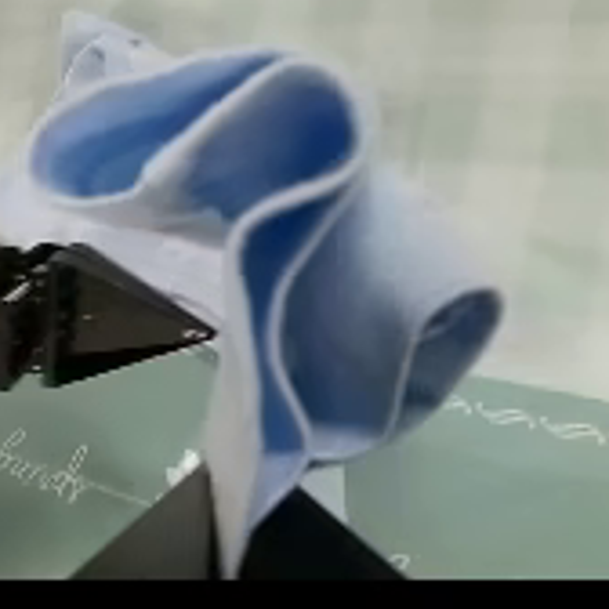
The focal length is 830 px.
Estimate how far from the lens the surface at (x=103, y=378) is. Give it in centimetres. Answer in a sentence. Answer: The surface at (x=103, y=378) lies at roughly 59 cm from the camera.
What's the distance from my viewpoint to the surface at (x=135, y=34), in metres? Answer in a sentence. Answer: The depth of the surface at (x=135, y=34) is 0.60 m.
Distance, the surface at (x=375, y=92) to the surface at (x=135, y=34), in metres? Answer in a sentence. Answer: The estimated distance from the surface at (x=135, y=34) to the surface at (x=375, y=92) is 0.20 m.
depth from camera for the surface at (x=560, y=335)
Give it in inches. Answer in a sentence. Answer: Along the camera's viewing axis, the surface at (x=560, y=335) is 18 in out.
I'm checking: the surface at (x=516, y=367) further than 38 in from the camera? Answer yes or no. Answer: no
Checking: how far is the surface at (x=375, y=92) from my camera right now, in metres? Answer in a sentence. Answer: The distance between the lens and the surface at (x=375, y=92) is 0.51 m.
